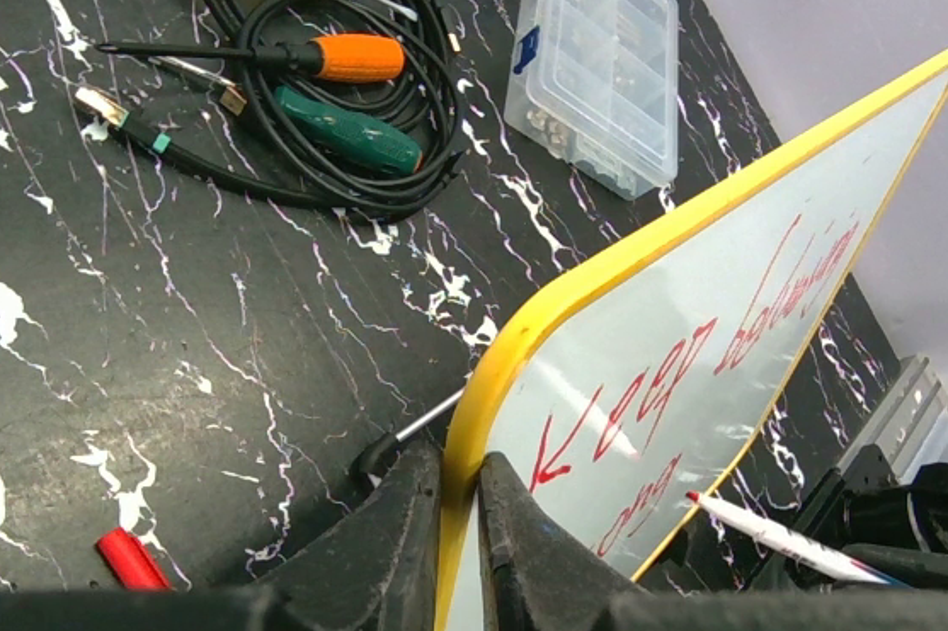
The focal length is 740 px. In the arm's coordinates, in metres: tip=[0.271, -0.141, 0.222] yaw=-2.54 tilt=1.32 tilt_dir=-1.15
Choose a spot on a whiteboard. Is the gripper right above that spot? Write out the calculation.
Whiteboard: pixel (633, 368)
Where the gripper would land: (456, 458)
Offset right in the picture: about 0.051 m
Offset up in the picture: about 0.030 m
Picture right, in the arm's axes = (cos(yaw), sin(yaw)) = (cos(-2.54), sin(-2.54)) = (-0.824, -0.566)
Picture up, in the arm's axes = (-sin(yaw), cos(yaw)) = (0.566, -0.824)
Move = offset right * picture right + offset up * picture up = 0.051 * (-0.824, -0.566) + 0.030 * (0.566, -0.824) = (-0.025, -0.054) m
Goal = tip + move = (0.271, -0.141) + (-0.025, -0.054) = (0.246, -0.195) m
Length of the move = sqrt((-0.025)^2 + (-0.054)^2) = 0.060 m
Lined up (within 0.02 m)? 0.060 >= 0.02, so no
